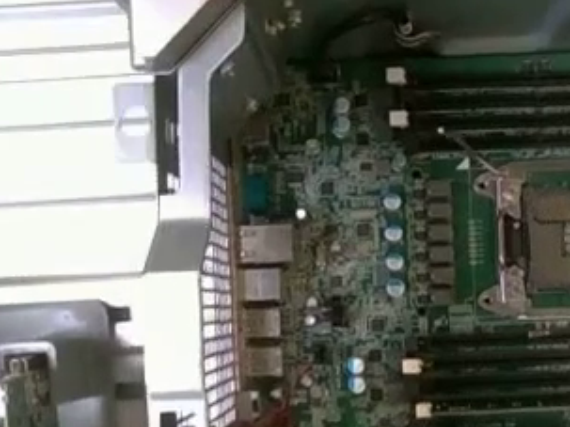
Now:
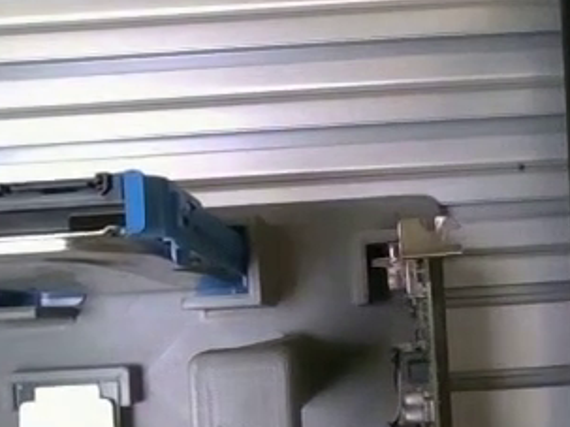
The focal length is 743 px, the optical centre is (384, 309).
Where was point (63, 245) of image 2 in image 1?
out of view
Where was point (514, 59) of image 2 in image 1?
hidden
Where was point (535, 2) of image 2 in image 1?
hidden
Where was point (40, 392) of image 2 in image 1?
out of view
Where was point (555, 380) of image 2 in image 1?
out of view
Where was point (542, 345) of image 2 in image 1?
out of view
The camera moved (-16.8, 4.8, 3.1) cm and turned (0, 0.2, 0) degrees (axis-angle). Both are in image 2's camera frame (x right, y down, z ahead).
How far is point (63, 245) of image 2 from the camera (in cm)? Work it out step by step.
Same point in image 1: out of view, so can't triangulate
Estimated depth ≈ 19.4 cm
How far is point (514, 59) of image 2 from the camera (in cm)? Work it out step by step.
Same point in image 1: hidden, so can't triangulate
Estimated depth ≈ 34.8 cm
